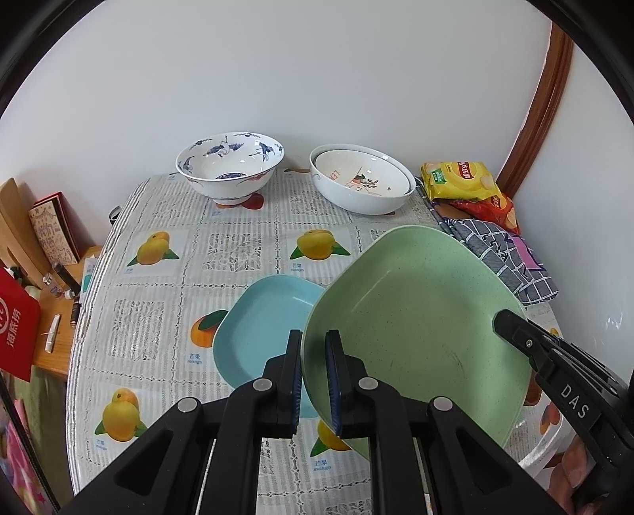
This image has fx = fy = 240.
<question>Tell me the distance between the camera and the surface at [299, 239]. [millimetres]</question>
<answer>~344 millimetres.</answer>
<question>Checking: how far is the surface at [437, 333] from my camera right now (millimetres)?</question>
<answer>~143 millimetres.</answer>
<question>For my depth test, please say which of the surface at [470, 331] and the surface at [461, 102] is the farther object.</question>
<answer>The surface at [461, 102].</answer>
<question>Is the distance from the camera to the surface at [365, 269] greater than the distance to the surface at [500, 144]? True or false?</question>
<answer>False.</answer>
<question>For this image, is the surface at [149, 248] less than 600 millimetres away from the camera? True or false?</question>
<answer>True.</answer>
